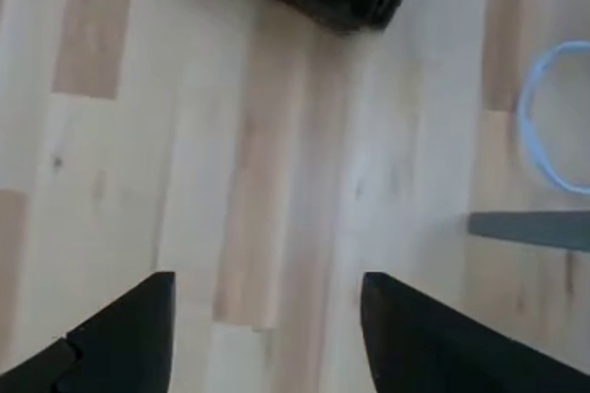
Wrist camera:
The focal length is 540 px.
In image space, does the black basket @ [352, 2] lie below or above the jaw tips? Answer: Above
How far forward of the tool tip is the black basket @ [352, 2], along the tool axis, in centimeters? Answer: 29.5 centimeters
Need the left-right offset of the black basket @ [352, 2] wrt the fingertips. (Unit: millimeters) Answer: Right 80 millimeters
